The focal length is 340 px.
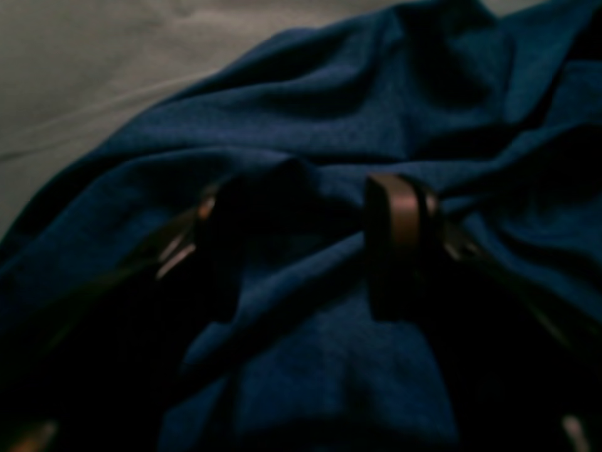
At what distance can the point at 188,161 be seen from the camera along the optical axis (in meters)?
0.136

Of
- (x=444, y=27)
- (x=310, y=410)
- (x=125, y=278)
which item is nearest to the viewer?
(x=125, y=278)

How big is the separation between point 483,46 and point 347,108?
2.83 inches

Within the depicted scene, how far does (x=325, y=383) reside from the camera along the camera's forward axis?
12.9cm

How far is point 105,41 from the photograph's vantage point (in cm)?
18.6

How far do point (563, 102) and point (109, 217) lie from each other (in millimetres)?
211

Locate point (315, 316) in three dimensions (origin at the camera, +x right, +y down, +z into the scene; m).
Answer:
(0.006, 0.037, 0.139)

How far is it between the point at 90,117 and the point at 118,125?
0.57 inches

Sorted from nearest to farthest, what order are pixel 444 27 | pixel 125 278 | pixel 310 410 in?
pixel 125 278 → pixel 310 410 → pixel 444 27

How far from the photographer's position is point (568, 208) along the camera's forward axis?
0.491ft

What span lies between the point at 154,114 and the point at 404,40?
0.123 metres

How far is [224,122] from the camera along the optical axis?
0.500 ft

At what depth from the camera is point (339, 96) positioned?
0.164m

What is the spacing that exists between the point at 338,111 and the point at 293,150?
3.3cm

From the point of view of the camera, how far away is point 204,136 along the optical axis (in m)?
0.143

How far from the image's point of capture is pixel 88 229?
136mm

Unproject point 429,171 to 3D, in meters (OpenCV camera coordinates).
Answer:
(0.058, -0.024, 0.149)

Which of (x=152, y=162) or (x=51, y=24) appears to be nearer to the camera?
(x=152, y=162)

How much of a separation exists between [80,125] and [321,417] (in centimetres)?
17.2

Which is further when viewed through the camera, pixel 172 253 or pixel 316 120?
pixel 316 120

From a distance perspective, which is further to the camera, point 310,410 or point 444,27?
point 444,27

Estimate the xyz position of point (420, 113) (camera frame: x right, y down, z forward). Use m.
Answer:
(0.058, -0.054, 0.162)

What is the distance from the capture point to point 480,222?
147 mm
